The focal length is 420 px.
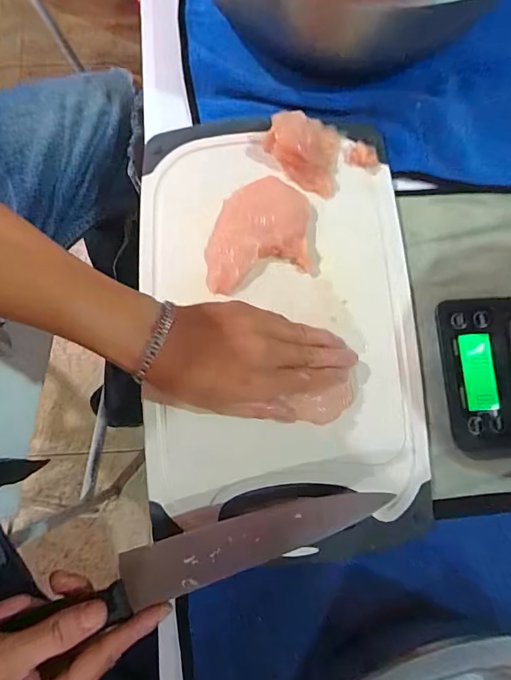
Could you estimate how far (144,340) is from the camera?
0.958ft

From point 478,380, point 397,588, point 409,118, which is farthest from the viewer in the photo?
point 409,118

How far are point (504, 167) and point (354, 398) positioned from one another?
0.267 metres

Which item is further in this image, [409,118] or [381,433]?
[409,118]

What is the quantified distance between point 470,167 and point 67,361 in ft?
2.540

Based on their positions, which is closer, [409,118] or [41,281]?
[41,281]

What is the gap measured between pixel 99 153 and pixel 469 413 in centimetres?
44.3

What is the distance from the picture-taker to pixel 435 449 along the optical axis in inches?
13.91

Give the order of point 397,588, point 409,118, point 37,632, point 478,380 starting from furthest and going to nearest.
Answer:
point 409,118 → point 478,380 → point 397,588 → point 37,632

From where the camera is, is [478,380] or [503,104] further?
[503,104]

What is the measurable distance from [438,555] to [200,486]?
0.196 metres

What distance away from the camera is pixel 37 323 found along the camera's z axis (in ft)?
0.916

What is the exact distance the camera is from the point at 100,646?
0.862ft

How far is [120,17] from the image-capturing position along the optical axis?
1.028 metres

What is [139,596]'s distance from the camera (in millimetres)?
280

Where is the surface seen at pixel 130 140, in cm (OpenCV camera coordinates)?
(-13.7, -22.0, 46.3)

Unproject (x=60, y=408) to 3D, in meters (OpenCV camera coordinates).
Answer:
(-0.391, 0.137, 0.844)

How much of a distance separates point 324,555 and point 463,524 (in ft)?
0.395

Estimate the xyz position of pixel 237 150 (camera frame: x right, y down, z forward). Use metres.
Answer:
(-0.017, -0.179, 0.395)

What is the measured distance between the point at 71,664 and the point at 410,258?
1.293 feet

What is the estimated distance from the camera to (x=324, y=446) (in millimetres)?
349

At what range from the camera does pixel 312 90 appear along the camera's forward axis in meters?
0.409

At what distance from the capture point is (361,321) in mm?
368
